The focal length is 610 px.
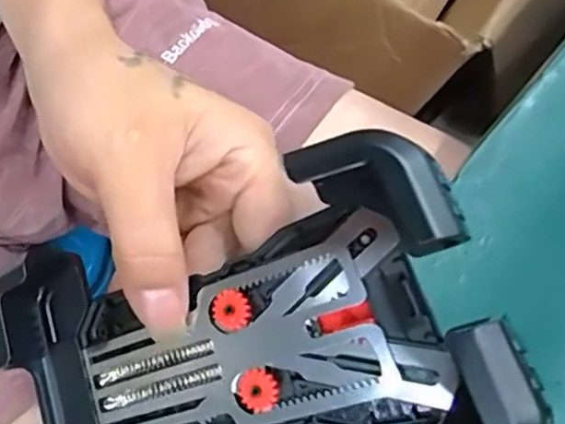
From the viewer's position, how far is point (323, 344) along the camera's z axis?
0.183m

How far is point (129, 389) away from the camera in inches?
7.87

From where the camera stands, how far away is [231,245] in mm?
209

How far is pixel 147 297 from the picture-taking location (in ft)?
0.607

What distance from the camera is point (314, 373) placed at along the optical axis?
0.183 m

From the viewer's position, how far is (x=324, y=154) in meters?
0.158

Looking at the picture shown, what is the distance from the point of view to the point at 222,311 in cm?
18.8

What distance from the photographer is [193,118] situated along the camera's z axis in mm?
193

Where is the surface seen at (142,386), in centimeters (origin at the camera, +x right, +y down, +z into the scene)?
(-4.7, 5.7, 19.9)

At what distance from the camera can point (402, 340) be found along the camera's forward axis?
0.178 meters
